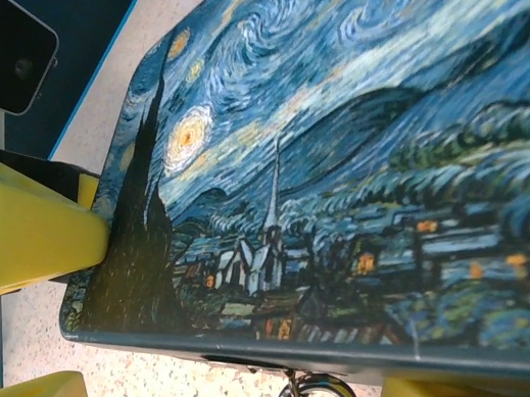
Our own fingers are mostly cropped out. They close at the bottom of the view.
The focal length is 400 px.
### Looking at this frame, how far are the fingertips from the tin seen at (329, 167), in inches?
2.2

